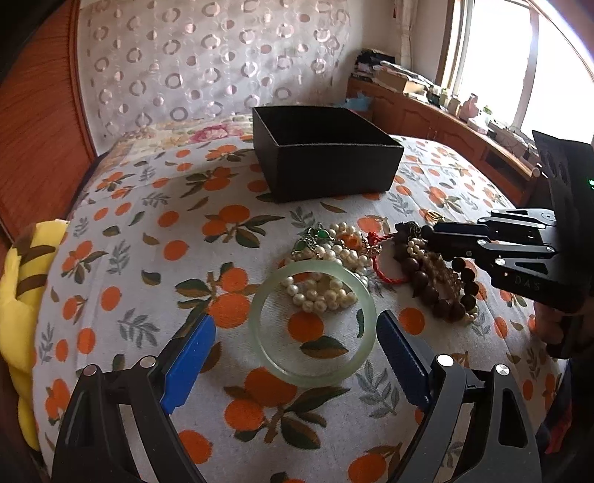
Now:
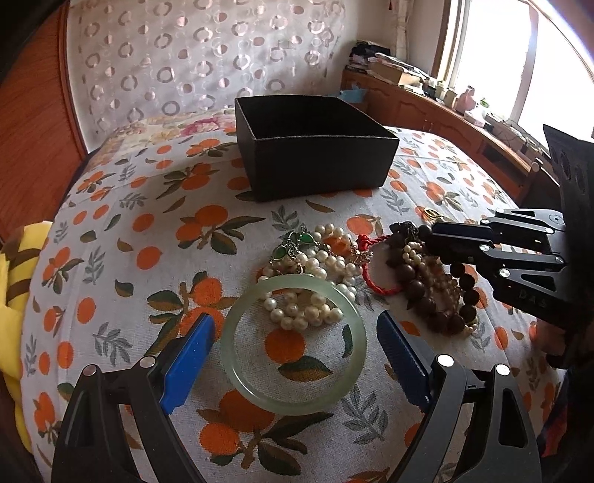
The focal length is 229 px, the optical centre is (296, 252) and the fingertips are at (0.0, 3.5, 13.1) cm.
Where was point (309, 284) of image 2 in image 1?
[328, 269]
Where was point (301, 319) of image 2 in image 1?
[321, 302]
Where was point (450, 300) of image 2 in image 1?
[452, 290]
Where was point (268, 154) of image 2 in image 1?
[288, 159]
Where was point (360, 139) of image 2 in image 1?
[369, 148]
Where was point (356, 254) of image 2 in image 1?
[367, 248]
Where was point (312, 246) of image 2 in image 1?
[327, 241]
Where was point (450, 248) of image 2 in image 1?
[450, 244]
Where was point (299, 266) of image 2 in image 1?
[317, 257]
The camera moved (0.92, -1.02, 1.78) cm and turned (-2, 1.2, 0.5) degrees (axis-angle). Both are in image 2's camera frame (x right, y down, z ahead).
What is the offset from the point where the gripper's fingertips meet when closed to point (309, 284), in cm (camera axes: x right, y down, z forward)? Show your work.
In image 1: (328, 269)
Lens distortion: small
With the camera's turn undone = (328, 269) rotated by (2, -1.2, -0.5) degrees = (323, 261)
Parallax in y = 261 - 284 = -23 px
Pixels from centre = 261 - 252 = 9 px
Depth = (focal length · move down - pixels from centre · move ahead) / parallax = (229 · (-1.02) - 9 · 1.78) / (-23) = (-233.58 - 16.02) / (-23) = -249.6 / (-23) = 10.9 cm
Right of the camera = (x - centre x) · depth / focal length = (309 - 296) · 10.9 / 229 = 0.6 cm
Down from the camera = (y - centre y) · depth / focal length = (284 - 252) · 10.9 / 229 = 1.5 cm
From the fingertips = (right, down, depth) - fingertips = (0.6, 1.5, 10.9) - (0.0, 3.5, 13.1) = (0.6, -2.0, -2.2) cm
Between the fingers? no
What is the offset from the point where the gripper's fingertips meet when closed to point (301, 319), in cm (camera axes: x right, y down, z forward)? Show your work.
In image 1: (321, 302)
Lens distortion: small
With the camera's turn undone = (321, 302) rotated by (2, -1.2, -0.5) degrees = (316, 293)
Parallax in y = 293 - 319 = -26 px
Pixels from centre = 293 - 252 = 41 px
Depth = (focal length · move down - pixels from centre · move ahead) / parallax = (229 · (-1.02) - 41 · 1.78) / (-26) = (-233.58 - 72.98) / (-26) = -306.56 / (-26) = 11.8 cm
Right of the camera = (x - centre x) · depth / focal length = (301 - 296) · 11.8 / 229 = 0.3 cm
Down from the camera = (y - centre y) · depth / focal length = (319 - 252) · 11.8 / 229 = 3.5 cm
From the fingertips = (right, down, depth) - fingertips = (0.3, 3.5, 11.8) - (0.0, 3.5, 13.1) = (0.3, 0.0, -1.3) cm
Between the fingers? yes
